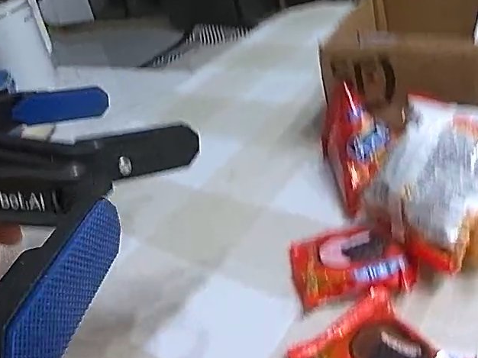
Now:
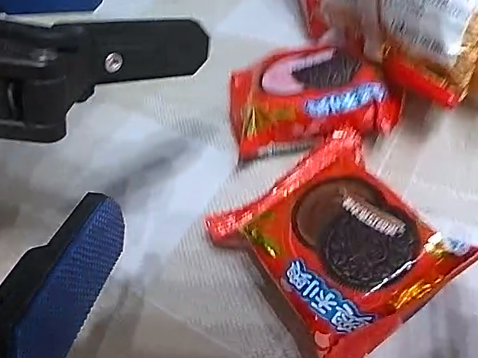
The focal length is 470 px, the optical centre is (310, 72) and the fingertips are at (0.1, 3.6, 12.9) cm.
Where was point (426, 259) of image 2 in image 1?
out of view
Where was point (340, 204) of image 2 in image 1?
[379, 337]
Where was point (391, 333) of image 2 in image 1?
out of view
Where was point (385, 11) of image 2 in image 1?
[407, 211]
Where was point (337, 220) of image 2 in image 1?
[378, 347]
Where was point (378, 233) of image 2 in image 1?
[404, 355]
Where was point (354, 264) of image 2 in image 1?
out of view
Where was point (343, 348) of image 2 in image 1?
out of view
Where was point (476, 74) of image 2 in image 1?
[468, 249]
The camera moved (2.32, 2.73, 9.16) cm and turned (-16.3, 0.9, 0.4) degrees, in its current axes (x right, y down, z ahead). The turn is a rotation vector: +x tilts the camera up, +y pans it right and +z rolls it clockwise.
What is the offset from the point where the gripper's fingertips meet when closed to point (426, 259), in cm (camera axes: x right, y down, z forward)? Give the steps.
Same point in image 1: out of view, so can't triangulate
Depth by eye ~ 13.2 cm
Right of the camera ~ 3.5 cm
Down from the camera ~ 5.7 cm
Offset = (right, down, depth) - fingertips = (3.5, 5.7, 13.2) - (0.1, 3.6, 12.9) = (3.4, 2.1, 0.3) cm
Is that point where the fingertips would close? no
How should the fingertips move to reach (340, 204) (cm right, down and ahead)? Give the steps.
Same point in image 1: (379, 337)
Lens distortion: too large to triangulate
Depth by eye ~ 15.5 cm
Right of the camera = (x - centre x) * depth / focal length = (340 - 310) * 15.5 / 470 = 1.0 cm
Down from the camera = (y - centre y) * depth / focal length = (204 - 72) * 15.5 / 470 = 4.4 cm
Offset = (right, down, depth) - fingertips = (1.0, 4.4, 15.5) - (0.1, 3.6, 12.9) = (0.9, 0.8, 2.6) cm
Is that point where the fingertips would close? no
